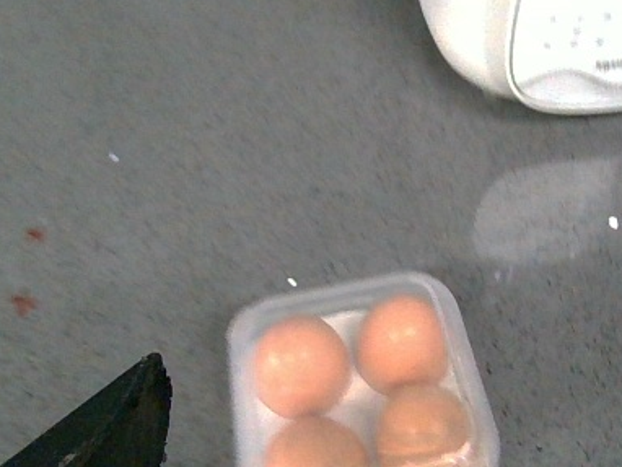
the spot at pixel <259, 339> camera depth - 27 cm.
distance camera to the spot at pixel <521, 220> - 37 cm.
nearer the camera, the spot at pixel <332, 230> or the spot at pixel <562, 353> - The spot at pixel <562, 353>.
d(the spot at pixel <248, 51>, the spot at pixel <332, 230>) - 19 cm.
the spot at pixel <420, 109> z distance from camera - 44 cm.
